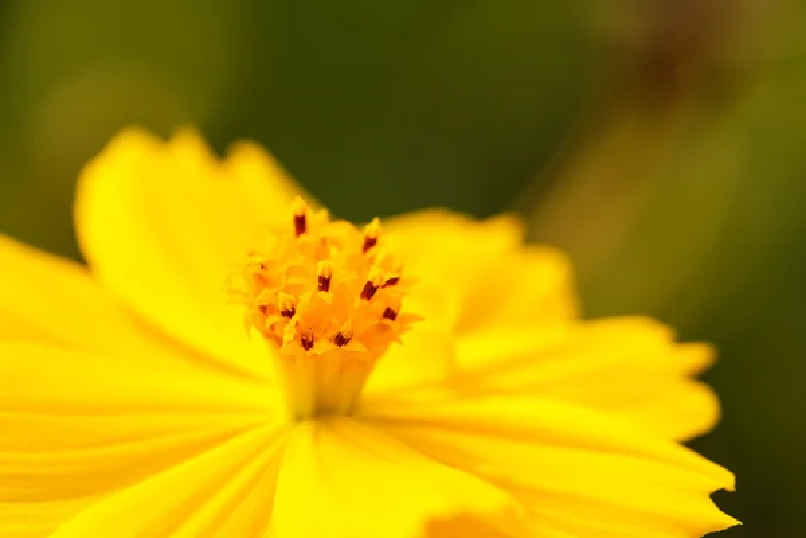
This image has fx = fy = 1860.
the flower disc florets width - 0.8 cm.
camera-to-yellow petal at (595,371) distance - 10.2 cm.
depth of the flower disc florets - 9.4 cm.
